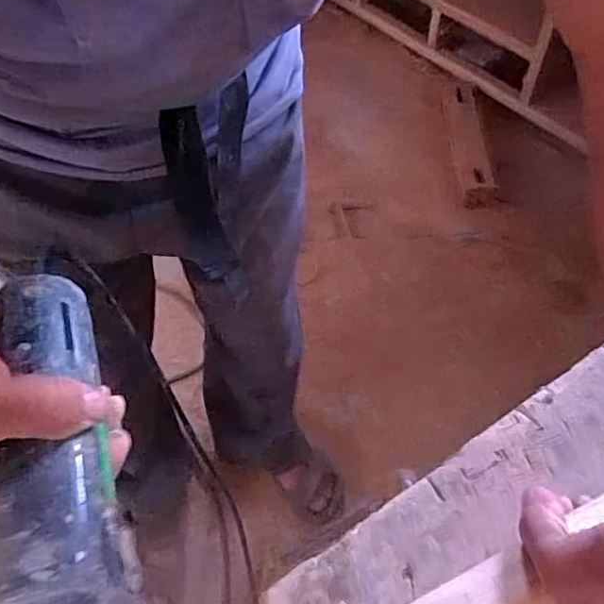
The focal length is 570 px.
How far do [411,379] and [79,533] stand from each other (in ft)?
3.670

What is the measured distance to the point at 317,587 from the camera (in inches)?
15.34

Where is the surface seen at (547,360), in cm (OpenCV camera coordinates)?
(57.7, 13.8, 130.7)

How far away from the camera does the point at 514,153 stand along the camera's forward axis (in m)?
1.679

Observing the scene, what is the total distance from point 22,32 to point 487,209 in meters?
1.514

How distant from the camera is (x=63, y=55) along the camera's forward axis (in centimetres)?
26.2

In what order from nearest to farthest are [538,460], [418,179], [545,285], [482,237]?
[538,460] < [545,285] < [482,237] < [418,179]

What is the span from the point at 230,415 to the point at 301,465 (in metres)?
0.169

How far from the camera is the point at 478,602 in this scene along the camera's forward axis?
0.309m

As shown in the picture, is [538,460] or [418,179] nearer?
[538,460]

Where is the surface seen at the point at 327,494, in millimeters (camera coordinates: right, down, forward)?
(51, 365, 1088)

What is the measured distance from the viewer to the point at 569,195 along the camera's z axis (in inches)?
58.70

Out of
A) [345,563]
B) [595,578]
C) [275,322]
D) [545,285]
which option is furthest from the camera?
[545,285]

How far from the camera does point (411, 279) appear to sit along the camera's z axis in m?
1.475

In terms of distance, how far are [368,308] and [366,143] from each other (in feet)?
2.274

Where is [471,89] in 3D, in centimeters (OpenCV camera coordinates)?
(57.1, -71.5, 186.3)

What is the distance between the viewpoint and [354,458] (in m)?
1.184

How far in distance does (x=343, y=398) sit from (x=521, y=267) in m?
0.610

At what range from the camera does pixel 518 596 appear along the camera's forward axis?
12.07 inches

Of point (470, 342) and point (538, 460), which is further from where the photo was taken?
point (470, 342)

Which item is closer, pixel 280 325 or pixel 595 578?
pixel 595 578

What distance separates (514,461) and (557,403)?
0.071 metres

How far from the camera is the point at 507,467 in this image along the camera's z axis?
1.438 feet
